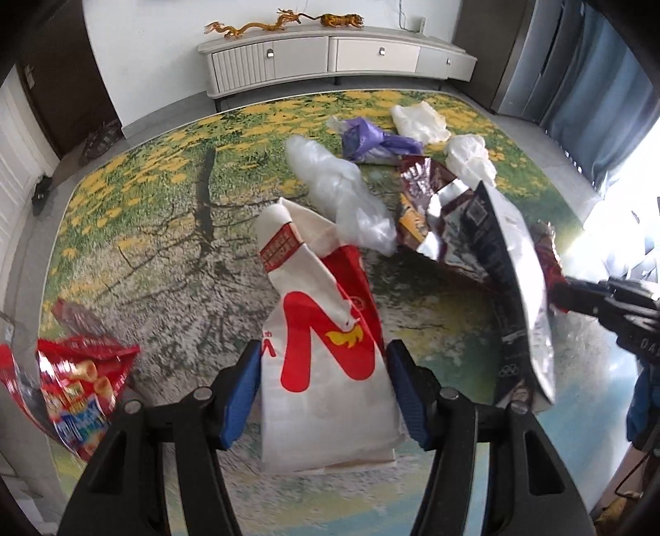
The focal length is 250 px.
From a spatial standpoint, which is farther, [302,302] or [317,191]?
[317,191]

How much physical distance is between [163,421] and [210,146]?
0.770 ft

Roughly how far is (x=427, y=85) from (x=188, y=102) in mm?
1607

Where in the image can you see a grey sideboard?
[330,58]

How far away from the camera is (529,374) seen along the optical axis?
0.080 metres

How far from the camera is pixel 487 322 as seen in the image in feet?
0.442

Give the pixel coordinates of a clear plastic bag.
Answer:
(342, 194)

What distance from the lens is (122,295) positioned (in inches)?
5.32

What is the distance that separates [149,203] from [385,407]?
0.744ft

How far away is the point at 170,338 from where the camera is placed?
0.412 feet

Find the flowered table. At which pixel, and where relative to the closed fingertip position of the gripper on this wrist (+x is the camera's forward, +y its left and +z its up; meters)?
(165, 248), offset (0.022, 0.114, 0.056)

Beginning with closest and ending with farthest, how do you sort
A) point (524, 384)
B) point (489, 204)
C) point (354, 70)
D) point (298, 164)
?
point (524, 384)
point (489, 204)
point (298, 164)
point (354, 70)

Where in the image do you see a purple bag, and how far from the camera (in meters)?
(371, 140), 0.163 meters

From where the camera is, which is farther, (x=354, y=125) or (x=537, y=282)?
(x=354, y=125)

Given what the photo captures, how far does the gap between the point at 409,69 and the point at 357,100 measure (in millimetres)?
1477

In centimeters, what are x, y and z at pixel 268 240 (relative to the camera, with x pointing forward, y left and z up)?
(11.6, 2.7, 1.7)

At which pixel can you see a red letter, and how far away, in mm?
(297, 350), 106 mm

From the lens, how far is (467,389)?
11.7 cm

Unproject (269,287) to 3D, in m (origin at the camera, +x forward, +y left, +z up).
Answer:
(0.142, 0.033, -0.006)

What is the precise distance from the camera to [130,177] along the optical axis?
0.191 m

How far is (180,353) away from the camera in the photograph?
0.122 metres

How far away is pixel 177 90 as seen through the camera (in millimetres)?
962

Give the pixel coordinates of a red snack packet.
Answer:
(78,379)
